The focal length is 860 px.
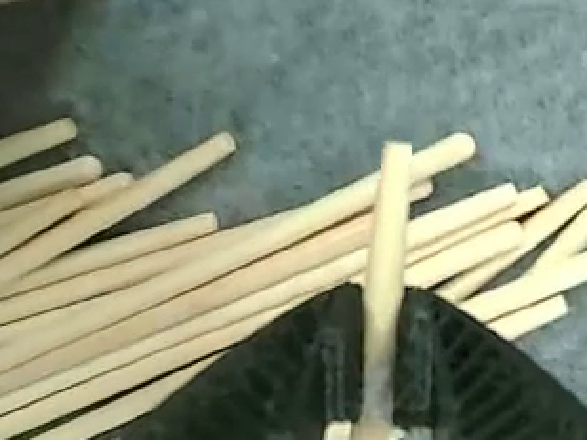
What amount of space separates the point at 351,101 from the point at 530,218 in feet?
0.144

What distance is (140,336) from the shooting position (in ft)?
0.653

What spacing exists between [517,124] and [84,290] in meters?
0.100

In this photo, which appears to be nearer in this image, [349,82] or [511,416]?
[511,416]

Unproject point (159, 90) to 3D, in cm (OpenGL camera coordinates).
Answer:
(-2.8, 2.7, -18.5)

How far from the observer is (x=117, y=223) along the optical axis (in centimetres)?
19.6

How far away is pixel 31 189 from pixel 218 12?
0.182 ft

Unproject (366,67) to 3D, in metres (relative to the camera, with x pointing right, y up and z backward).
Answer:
(0.015, 0.031, -0.172)

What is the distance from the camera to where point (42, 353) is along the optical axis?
0.203m

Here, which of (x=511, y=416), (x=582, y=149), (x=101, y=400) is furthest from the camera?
(x=101, y=400)

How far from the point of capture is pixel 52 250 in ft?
0.635

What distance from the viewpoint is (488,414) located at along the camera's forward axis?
0.102 m

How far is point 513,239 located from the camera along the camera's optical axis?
0.170 m

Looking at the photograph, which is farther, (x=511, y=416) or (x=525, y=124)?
(x=525, y=124)

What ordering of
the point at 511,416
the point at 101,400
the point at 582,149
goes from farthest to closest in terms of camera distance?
the point at 101,400 > the point at 582,149 > the point at 511,416

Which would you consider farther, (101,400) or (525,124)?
(101,400)

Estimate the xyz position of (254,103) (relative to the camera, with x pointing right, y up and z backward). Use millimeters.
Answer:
(-8, 24, -181)

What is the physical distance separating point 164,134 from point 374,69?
0.156 ft

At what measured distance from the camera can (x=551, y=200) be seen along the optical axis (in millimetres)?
171

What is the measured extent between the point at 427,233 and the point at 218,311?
0.162 ft

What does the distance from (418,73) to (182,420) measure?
93mm

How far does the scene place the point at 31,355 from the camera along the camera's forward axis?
20.4 cm

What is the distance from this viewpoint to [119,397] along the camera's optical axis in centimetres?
20.9
